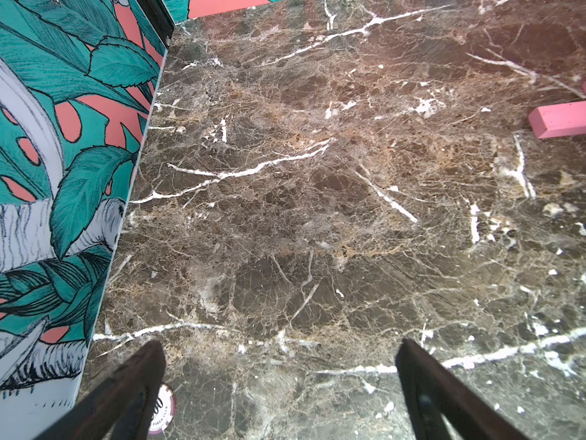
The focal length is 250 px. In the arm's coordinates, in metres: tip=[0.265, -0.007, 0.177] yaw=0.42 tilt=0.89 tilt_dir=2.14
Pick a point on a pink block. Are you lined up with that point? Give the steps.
Pink block: at (567, 115)
Where the gripper would land if lowered vertically: (309, 336)
Error right in the image: about 0.277 m
Error up in the image: about 0.193 m
Image right, in the arm's axes = (cos(yaw), sin(yaw)) = (cos(0.42), sin(0.42)) = (0.913, 0.408)
Image up, in the arm's axes = (-sin(yaw), cos(yaw)) = (-0.408, 0.913)
Move = error right * image right + error up * image up = 0.277 * (0.913, 0.408) + 0.193 * (-0.408, 0.913) = (0.174, 0.289) m
New position = tip + move = (0.265, -0.007) + (0.174, 0.289) = (0.439, 0.282) m
Length of the move = sqrt(0.174^2 + 0.289^2) = 0.337 m
Lined up (within 0.02 m)? 0.337 >= 0.02, so no
